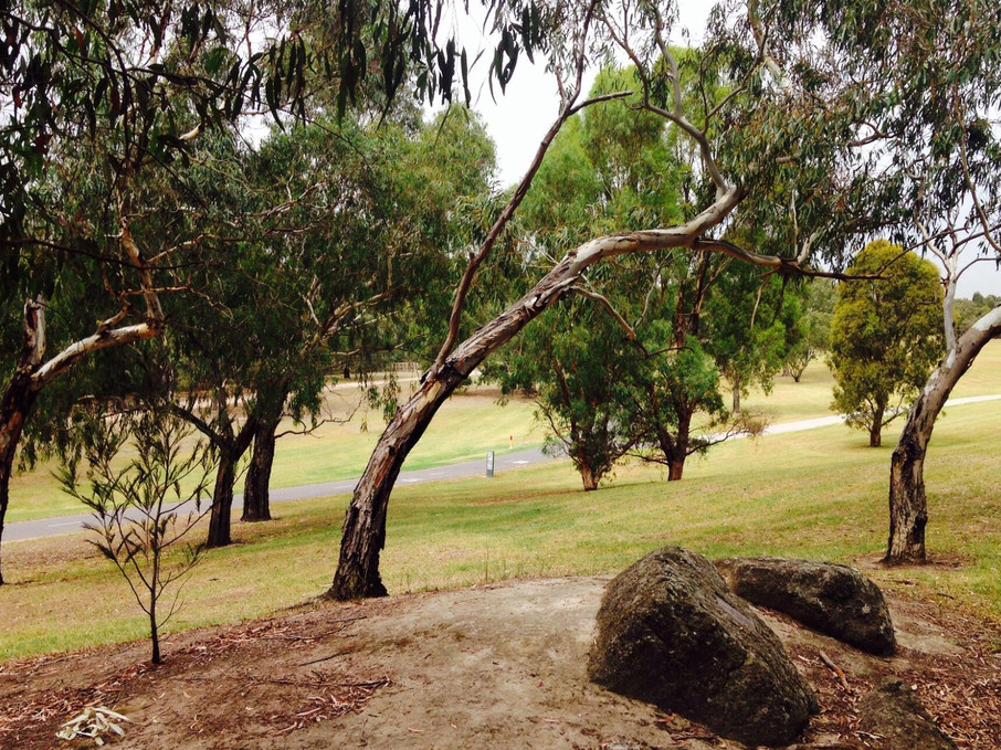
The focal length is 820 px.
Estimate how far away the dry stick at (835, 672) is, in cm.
503.3
